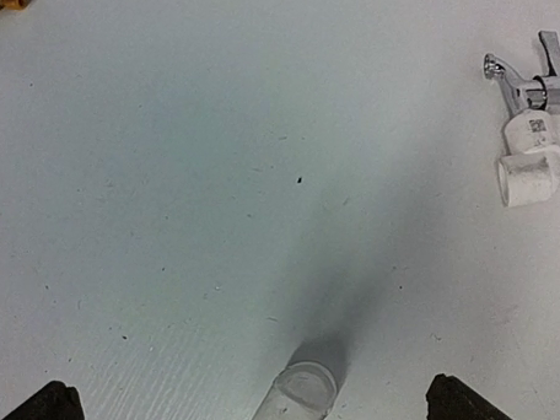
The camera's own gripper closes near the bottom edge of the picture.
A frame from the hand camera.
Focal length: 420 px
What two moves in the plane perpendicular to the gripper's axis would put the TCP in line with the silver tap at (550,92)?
21.6 cm to the right, 4.5 cm up
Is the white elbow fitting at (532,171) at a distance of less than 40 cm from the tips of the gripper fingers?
yes
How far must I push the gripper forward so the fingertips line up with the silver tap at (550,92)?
19.5 cm
